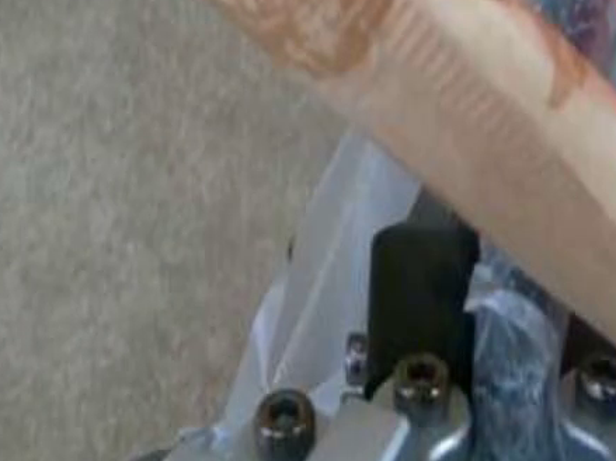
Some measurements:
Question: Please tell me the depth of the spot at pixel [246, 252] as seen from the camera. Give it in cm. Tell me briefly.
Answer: 48.3 cm or so.

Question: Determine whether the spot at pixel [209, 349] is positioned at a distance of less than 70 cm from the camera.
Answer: yes

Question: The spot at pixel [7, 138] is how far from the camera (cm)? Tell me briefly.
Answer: 51.8 cm, roughly.

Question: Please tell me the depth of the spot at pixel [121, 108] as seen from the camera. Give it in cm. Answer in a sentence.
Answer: It's 53.4 cm away.

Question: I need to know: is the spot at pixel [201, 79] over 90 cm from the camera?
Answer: no

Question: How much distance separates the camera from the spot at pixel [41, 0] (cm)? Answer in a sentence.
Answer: It's about 57.5 cm away.

